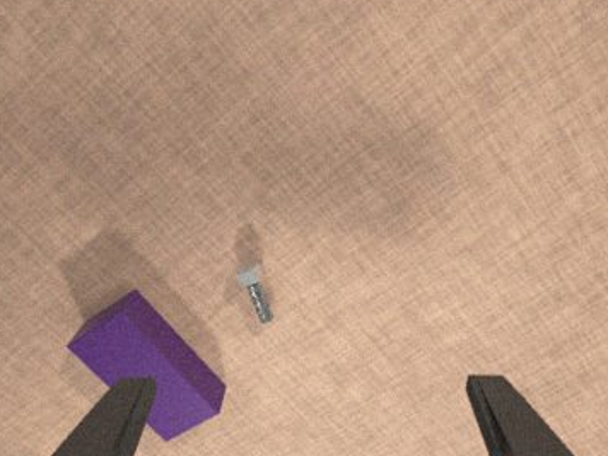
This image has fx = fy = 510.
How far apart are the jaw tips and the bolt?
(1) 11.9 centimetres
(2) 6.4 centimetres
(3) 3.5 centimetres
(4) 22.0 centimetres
1
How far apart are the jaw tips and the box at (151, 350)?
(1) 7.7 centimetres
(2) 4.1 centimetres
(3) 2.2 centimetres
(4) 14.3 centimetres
4
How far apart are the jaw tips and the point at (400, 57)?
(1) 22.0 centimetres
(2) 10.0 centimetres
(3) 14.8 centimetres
3
